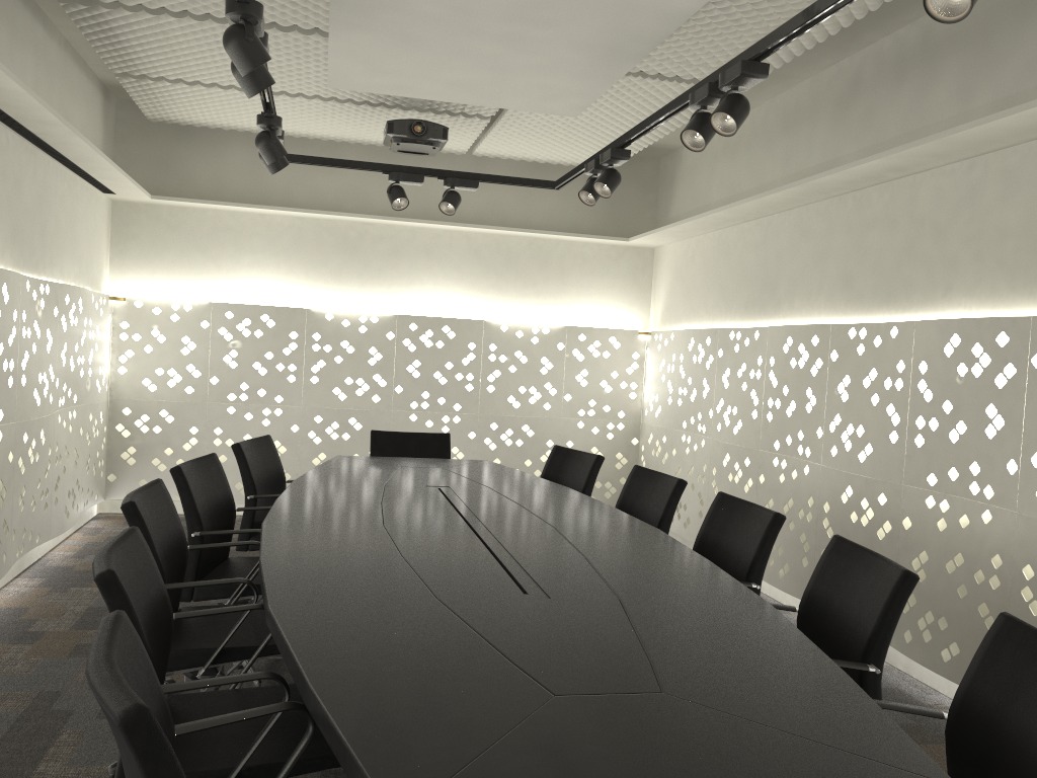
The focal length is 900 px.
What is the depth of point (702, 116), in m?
2.83
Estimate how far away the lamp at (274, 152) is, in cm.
379.1
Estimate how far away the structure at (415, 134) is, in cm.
486.5
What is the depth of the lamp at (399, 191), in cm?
454.3
